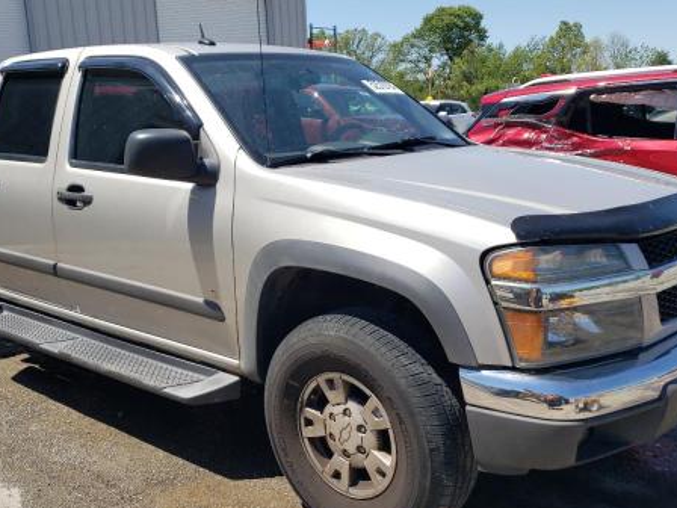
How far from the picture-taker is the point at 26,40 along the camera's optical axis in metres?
14.5

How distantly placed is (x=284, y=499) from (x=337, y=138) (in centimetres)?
160

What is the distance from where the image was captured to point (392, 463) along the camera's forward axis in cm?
283

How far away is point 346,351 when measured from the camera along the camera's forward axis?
9.27 ft

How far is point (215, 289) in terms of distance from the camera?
3.35 meters

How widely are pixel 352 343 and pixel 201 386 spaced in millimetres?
853

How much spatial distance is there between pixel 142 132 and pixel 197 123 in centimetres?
32

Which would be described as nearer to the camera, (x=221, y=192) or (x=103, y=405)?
(x=221, y=192)

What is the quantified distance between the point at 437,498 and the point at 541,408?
50 centimetres

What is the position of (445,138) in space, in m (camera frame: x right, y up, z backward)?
(0.54, 0.58, -4.12)

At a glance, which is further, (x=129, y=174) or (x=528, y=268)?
(x=129, y=174)

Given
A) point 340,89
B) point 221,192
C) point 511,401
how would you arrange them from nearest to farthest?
point 511,401 → point 221,192 → point 340,89

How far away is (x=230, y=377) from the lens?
11.1 ft

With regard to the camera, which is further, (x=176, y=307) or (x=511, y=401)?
(x=176, y=307)

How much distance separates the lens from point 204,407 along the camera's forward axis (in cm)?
444

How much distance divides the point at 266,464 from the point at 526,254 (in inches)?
69.8

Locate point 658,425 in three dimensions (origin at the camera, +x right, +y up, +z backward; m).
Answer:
(1.04, -0.56, -2.68)

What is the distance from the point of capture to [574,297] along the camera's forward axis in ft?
8.33

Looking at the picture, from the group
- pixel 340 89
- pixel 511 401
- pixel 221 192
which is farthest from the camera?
pixel 340 89

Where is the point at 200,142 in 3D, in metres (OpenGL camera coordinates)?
(-0.59, 0.47, -3.41)

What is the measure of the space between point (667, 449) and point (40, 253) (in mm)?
3291

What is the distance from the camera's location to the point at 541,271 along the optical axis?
2.56 meters

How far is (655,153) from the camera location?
6.62m
